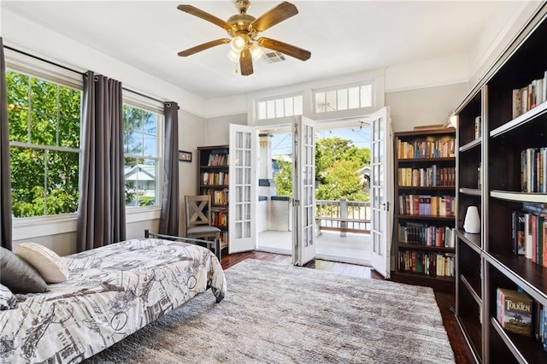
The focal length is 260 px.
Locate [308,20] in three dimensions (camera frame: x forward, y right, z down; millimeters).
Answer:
(2582, 351, -1601)

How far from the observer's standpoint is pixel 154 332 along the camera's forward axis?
207 centimetres

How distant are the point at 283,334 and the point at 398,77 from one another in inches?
138

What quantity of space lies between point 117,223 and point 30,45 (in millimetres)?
2018

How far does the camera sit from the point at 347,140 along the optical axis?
8.13 m

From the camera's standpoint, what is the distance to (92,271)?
2004 millimetres

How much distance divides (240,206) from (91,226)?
222 cm

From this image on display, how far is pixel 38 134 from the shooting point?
9.21 feet

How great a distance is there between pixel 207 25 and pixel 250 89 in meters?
1.87

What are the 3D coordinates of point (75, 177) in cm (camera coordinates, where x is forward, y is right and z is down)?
(309, -234, -6)

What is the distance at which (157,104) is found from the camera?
13.5 feet

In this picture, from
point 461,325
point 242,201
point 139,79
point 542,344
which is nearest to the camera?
point 542,344

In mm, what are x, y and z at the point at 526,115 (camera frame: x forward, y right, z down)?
(1153, 1119, -292)

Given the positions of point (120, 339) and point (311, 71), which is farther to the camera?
point (311, 71)

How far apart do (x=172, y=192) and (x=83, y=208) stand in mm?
1362

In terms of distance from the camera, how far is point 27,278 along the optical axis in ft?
5.25

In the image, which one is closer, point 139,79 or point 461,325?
point 461,325

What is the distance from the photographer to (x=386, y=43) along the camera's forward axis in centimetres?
302

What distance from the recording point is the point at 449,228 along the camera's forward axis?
10.2 ft

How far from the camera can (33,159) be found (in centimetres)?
278

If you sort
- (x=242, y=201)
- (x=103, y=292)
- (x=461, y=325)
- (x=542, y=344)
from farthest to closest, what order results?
1. (x=242, y=201)
2. (x=461, y=325)
3. (x=103, y=292)
4. (x=542, y=344)

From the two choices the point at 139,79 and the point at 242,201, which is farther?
the point at 242,201

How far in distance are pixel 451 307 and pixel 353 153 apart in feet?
19.6
